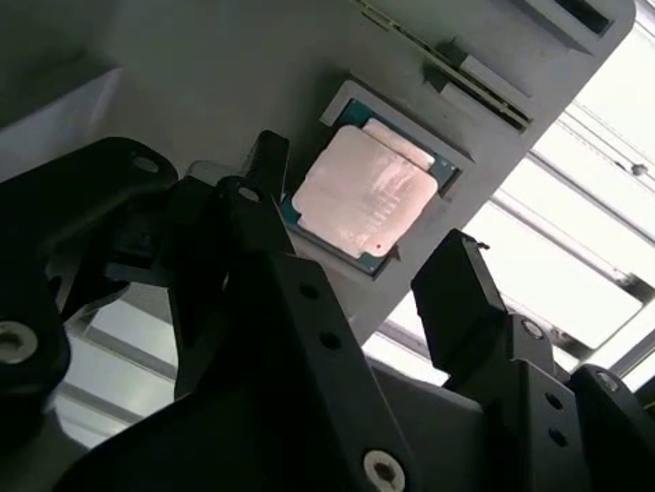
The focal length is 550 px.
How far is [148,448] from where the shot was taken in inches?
2.45

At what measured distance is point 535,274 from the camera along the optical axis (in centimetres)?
24.0

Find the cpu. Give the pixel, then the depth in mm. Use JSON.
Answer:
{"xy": [362, 195], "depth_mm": 199}

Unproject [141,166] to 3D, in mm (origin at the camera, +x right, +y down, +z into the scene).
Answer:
(-36, -15, 104)

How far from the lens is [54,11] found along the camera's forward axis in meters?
0.183

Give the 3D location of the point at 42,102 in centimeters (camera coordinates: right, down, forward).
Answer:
(-7.8, -3.9, 14.6)

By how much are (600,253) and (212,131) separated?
17.1cm

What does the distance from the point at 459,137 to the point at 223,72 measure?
0.089 m

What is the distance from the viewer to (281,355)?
0.251 feet

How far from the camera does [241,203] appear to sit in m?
0.107

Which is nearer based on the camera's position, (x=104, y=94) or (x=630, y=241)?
(x=104, y=94)

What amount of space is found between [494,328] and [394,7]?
4.55 inches

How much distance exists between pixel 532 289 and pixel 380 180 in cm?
9.7

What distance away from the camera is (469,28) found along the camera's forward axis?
185 millimetres

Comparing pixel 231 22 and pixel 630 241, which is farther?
pixel 630 241

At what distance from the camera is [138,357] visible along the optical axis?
0.262 metres

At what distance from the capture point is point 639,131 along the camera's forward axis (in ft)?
0.690

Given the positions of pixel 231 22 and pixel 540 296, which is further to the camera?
pixel 540 296
